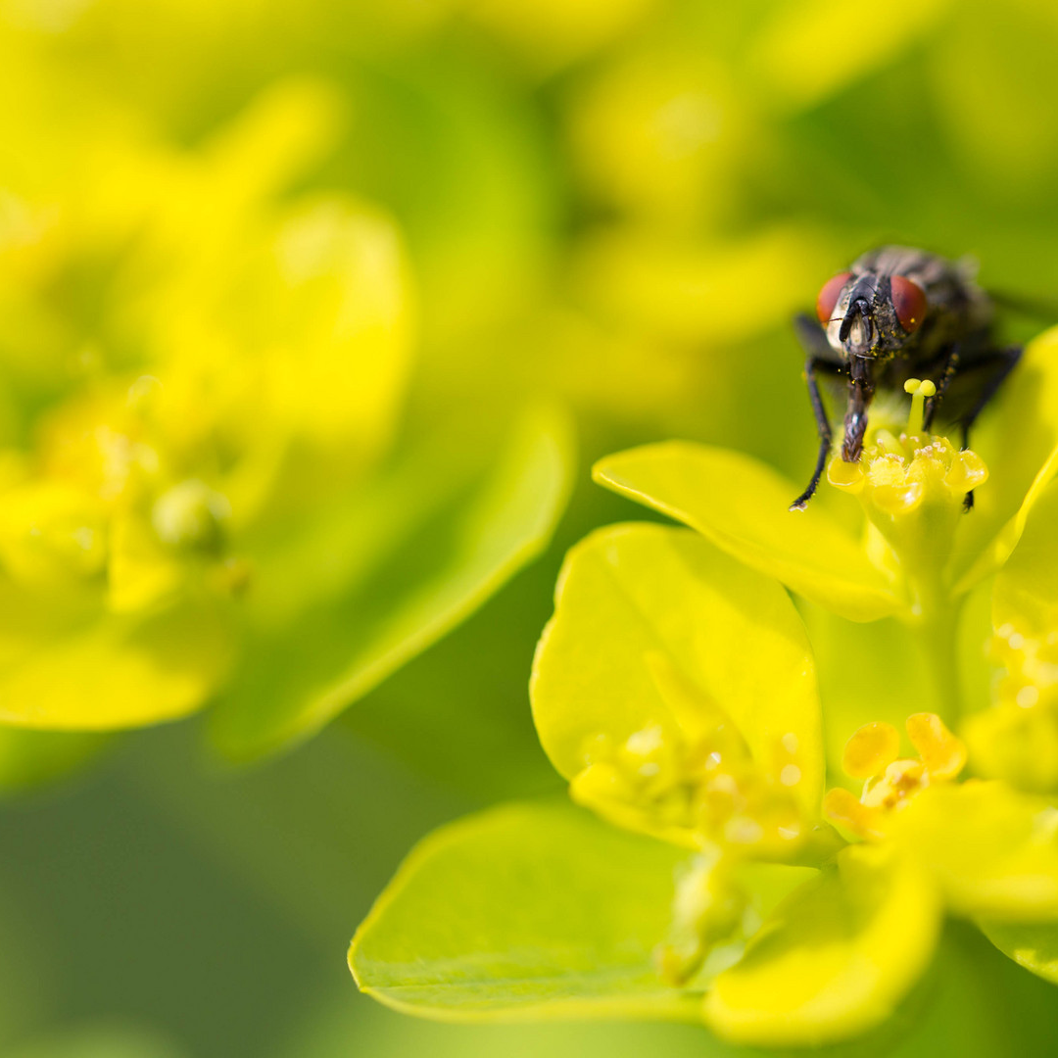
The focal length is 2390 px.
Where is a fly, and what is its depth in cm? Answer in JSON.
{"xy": [901, 342], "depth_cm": 5.2}
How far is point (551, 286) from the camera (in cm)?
6.9
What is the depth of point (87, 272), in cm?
6.3
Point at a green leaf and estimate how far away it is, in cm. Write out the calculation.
Location: (397, 610)
Edges: (215, 740), (572, 442)
Apparent size = sqrt((572 - 215)**2 + (740 - 442)**2) = 465 px
Actual size ~ 1.1 cm
Distance from the camera = focal length * actual size / apparent size = 2390 * 1.1 / 465 = 5.7 cm
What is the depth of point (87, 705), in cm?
5.4
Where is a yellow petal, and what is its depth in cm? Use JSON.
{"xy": [756, 522], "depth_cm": 4.9}
